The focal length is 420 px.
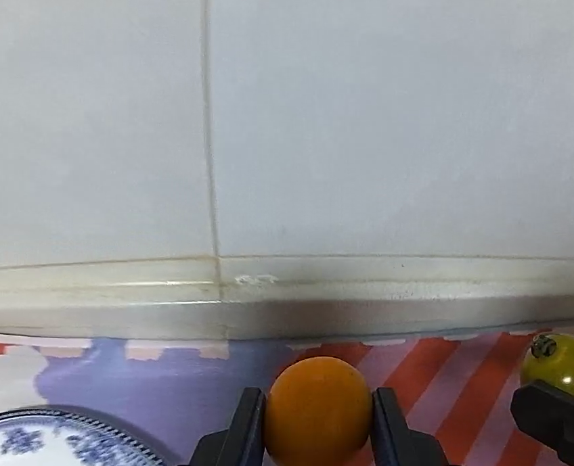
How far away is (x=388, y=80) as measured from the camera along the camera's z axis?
165mm

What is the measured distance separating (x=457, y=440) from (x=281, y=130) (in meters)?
0.190

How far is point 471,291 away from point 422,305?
0.034 m

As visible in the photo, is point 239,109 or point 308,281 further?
point 308,281

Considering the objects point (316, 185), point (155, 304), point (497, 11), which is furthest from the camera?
point (155, 304)

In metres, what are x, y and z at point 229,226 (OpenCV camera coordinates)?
(-0.029, -0.003, 0.211)

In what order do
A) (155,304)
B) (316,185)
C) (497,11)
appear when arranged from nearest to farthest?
(497,11)
(316,185)
(155,304)

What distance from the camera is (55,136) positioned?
16.8 cm

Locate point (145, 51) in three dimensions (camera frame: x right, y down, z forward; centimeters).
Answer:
(-5.7, -7.4, 15.0)

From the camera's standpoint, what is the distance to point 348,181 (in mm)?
197

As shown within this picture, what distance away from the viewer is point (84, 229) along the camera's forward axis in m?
0.202

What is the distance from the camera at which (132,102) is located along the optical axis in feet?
0.536

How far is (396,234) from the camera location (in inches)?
8.67

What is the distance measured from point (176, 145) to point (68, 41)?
0.069m

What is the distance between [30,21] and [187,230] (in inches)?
5.13

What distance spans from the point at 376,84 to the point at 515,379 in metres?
0.205

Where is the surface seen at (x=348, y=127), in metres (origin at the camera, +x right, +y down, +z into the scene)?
(0.027, -0.047, 0.179)

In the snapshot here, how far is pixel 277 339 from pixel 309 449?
0.481ft

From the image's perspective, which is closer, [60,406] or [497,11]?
[497,11]

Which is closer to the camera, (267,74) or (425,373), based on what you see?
(267,74)

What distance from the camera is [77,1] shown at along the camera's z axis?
0.131 m

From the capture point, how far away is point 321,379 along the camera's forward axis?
0.346 ft

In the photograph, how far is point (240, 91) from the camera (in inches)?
6.51
